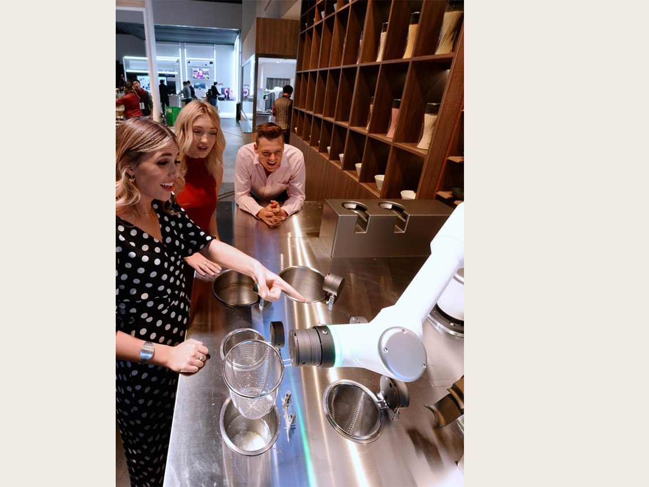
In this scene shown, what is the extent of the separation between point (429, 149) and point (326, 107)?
8.66 feet

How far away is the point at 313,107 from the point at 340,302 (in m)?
4.42

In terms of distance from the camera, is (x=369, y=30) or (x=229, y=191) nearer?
(x=369, y=30)

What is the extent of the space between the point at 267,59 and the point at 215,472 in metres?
8.60

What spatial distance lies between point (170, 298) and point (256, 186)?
171cm

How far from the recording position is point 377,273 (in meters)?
1.63

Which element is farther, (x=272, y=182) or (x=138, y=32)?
(x=138, y=32)

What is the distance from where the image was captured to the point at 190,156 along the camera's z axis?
2.01m

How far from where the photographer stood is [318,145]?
5082 mm

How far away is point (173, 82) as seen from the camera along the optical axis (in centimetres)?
1648

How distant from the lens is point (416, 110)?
2566mm

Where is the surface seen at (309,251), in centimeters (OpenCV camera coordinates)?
(-8, 4, 179)

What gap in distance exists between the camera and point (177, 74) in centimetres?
1636

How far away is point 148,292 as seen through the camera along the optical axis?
113 centimetres

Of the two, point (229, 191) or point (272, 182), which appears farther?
point (229, 191)

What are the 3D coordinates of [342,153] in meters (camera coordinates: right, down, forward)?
(0.21, -1.09, 4.30)

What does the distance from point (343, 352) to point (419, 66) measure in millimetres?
2321

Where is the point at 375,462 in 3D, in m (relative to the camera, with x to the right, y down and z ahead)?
(0.11, 0.50, 0.81)

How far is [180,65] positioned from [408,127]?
17262 mm

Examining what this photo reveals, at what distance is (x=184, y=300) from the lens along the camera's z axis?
129 centimetres

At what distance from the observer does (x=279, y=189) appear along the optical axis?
283 cm

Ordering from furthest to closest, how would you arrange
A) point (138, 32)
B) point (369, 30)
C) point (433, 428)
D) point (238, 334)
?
point (138, 32) > point (369, 30) > point (238, 334) > point (433, 428)

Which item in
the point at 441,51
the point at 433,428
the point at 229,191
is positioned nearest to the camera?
the point at 433,428
